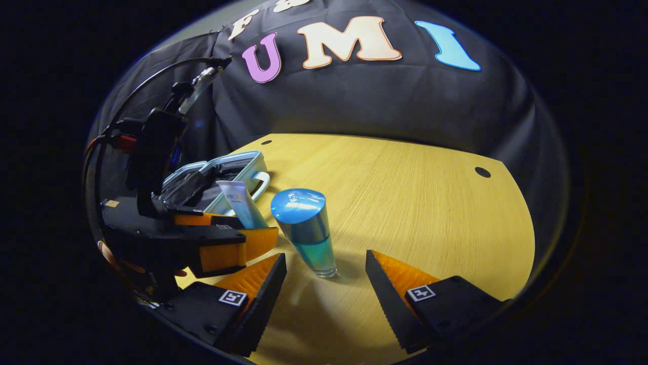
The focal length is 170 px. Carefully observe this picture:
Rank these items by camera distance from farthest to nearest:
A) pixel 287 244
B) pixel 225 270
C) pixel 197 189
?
pixel 197 189
pixel 287 244
pixel 225 270

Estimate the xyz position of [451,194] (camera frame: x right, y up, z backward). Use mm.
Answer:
(272, -13, -266)

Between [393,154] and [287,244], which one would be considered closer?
[287,244]

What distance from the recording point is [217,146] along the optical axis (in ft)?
3.372

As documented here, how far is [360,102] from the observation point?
1.698ft

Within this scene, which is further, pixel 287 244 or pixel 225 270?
pixel 287 244

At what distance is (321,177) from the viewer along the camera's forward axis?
396 millimetres

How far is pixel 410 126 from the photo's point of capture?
0.491 m

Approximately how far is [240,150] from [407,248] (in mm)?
844

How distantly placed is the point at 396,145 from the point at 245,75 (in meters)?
0.902

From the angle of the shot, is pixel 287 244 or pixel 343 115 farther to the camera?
pixel 343 115

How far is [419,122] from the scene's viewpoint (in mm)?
462

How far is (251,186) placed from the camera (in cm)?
37.6

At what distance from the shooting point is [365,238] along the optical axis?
8.94 inches

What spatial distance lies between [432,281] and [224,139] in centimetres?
138.3

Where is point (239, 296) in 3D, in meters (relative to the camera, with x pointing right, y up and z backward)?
(-0.049, -0.071, -0.065)

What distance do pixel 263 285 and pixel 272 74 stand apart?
33.91 inches

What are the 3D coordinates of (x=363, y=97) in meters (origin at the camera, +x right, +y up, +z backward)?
(0.146, 0.382, -0.497)

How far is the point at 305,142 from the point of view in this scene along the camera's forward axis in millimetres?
654

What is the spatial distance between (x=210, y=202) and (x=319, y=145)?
436 millimetres

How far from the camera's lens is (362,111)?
0.541 m

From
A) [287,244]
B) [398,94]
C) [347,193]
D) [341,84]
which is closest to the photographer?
[287,244]

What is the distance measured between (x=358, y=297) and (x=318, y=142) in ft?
1.953
